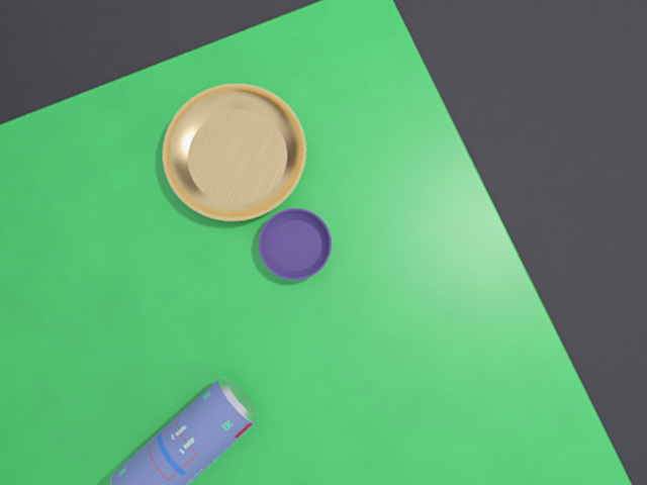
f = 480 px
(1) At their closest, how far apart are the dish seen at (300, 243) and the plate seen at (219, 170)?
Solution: approximately 6 mm
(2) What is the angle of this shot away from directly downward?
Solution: approximately 9 degrees
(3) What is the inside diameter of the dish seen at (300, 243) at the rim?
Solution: approximately 69 mm
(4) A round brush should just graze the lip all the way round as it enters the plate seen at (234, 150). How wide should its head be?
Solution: approximately 141 mm
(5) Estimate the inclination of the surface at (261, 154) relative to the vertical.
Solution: approximately 90 degrees
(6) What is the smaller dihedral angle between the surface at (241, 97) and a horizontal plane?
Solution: approximately 39 degrees
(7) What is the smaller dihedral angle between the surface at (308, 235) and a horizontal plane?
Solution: approximately 0 degrees
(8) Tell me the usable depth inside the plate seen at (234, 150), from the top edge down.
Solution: approximately 17 mm
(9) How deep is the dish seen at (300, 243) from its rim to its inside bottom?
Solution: approximately 11 mm
